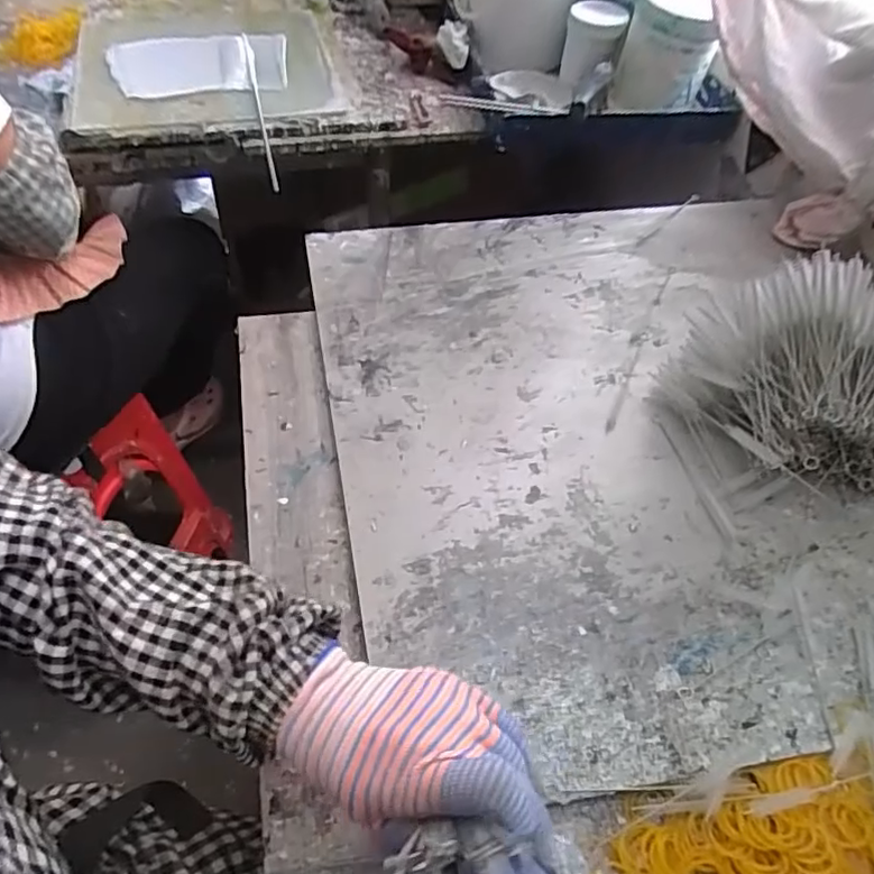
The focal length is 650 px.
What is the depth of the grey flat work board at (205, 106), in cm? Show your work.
Edges: (65, 110), (345, 91)
True size ≈ 39.5 cm
Size in the image = √((345 − 65)² + (110 − 91)²) = 281 px
Distance from the camera = focal length × true size / size in the image = 650 × 39.5 / 281 = 91.4 cm
